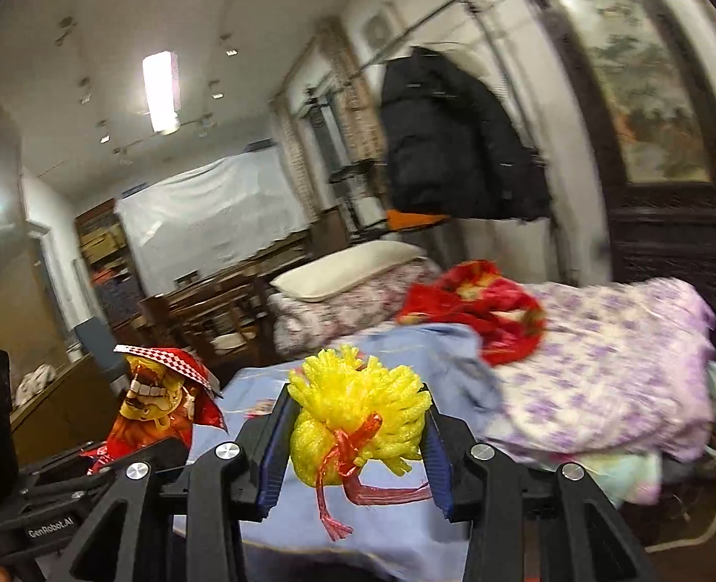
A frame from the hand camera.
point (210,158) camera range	3185mm.
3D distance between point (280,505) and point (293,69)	3275mm.
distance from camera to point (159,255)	2856mm.
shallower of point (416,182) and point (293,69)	Point (416,182).
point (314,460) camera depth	91mm.
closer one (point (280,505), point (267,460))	Point (267,460).
